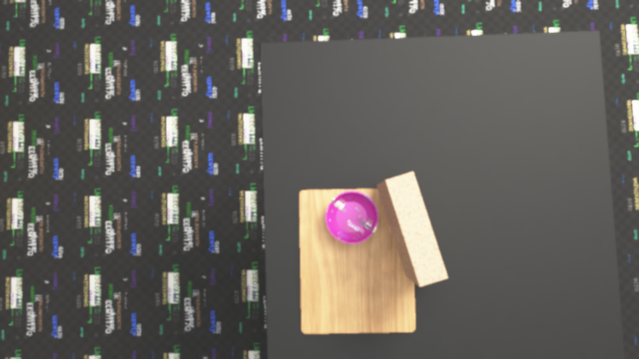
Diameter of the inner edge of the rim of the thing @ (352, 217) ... 10.2 centimeters
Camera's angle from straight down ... 4 degrees
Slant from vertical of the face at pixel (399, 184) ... 90 degrees
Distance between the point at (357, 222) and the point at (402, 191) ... 17.2 centimeters
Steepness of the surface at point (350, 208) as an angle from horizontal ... 0 degrees
